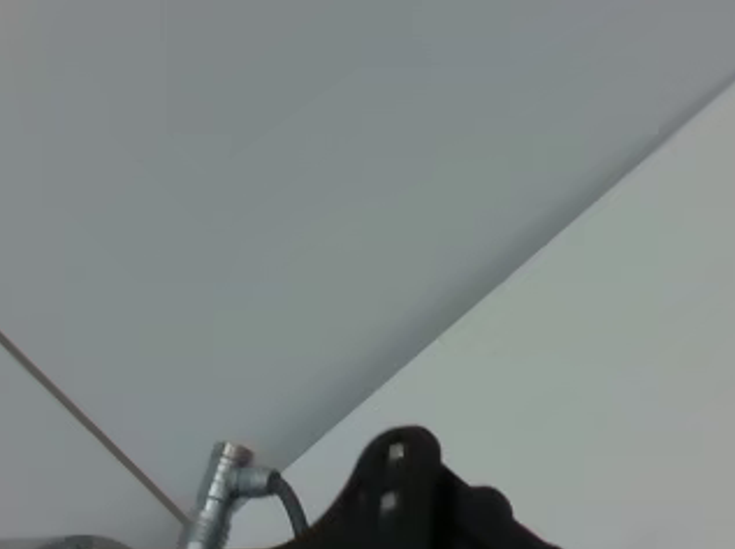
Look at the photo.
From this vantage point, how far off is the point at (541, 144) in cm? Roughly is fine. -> approximately 74 centimetres
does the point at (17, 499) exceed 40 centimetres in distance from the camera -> yep
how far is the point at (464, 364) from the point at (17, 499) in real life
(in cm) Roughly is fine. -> approximately 23 centimetres
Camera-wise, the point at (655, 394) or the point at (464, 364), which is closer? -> the point at (655, 394)
